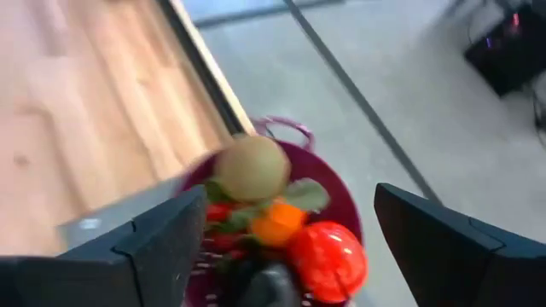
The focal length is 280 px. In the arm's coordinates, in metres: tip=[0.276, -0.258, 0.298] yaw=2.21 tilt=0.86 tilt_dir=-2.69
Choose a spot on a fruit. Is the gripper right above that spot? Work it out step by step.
Fruit: pixel (252, 163)
Going straight down, the gripper lands at: (254, 245)
Offset right in the picture: about -0.009 m
Offset up in the picture: about 0.045 m
Picture right, in the arm's axes = (cos(yaw), sin(yaw)) = (cos(2.21), sin(2.21)) = (-0.597, 0.803)
Picture up, in the arm's axes = (-sin(yaw), cos(yaw)) = (-0.803, -0.597)
Move = offset right * picture right + offset up * picture up = -0.009 * (-0.597, 0.803) + 0.045 * (-0.803, -0.597) = (-0.031, -0.034) m
Goal = tip + move = (0.276, -0.258) + (-0.031, -0.034) = (0.245, -0.292) m
Length of the move = sqrt((-0.031)^2 + (-0.034)^2) = 0.046 m
Lined up (within 0.02 m)? 0.046 >= 0.02, so no
